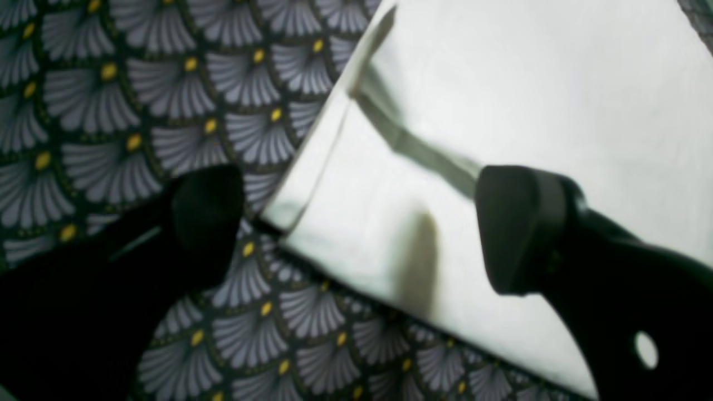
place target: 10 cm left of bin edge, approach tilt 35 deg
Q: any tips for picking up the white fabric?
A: Pinch it gently at a raised fold or edge, and avoid catching the patterned fabric underneath.
Q: Which of the point at (501, 84) and the spot at (386, 199) is at the greater distance from the camera?
A: The point at (501, 84) is deeper.
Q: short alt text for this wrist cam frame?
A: White cloth on dark fan-patterned fabric
Q: Please tell me the depth of the spot at (463, 253) as seen from the camera.
A: The depth is 7 inches.
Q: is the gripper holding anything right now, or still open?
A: It's open and doesn't appear to be holding anything, with white fabric lying between and beneath the fingers.
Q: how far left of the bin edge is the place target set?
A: It's set to 10 cm left of the bin edge.
